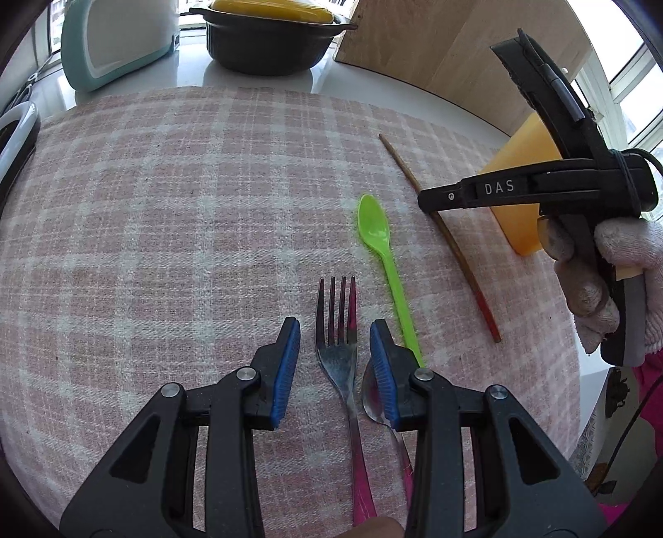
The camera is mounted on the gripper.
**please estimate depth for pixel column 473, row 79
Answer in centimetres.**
33.6 centimetres

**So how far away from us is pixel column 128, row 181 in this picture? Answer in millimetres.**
128 millimetres

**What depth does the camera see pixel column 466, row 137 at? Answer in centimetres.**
32.5 centimetres

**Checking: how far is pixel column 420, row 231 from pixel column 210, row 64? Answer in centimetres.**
30.2 centimetres

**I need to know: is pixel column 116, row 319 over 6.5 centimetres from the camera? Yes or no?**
yes

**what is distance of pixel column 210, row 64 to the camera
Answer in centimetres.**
20.9 centimetres

